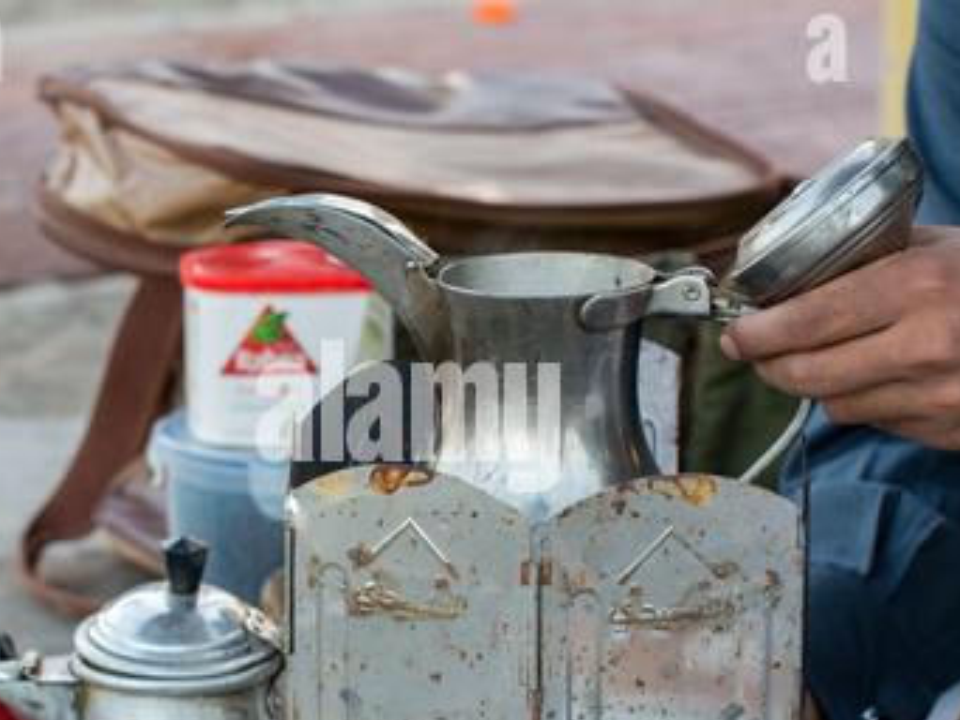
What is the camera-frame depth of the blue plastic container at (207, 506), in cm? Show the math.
Opposite edges: (174, 410), (259, 604)
Real size parallel to the image plane ≈ 16.1 cm
Size in pixels = √((259 − 174)² + (604 − 410)²) = 212 px
Focal length ≈ 3670 px
Distance = focal length × real size ÷ size in pixels = 3670 × 16.1 ÷ 212 = 278.7 cm
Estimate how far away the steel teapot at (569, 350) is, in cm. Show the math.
Opposite edges: (224, 224), (919, 159)
Real size parallel to the image plane ≈ 33.1 cm
Size in pixels = √((919 − 224)² + (224 − 159)²) = 698 px
Distance = focal length × real size ÷ size in pixels = 3670 × 33.1 ÷ 698 = 174.0 cm
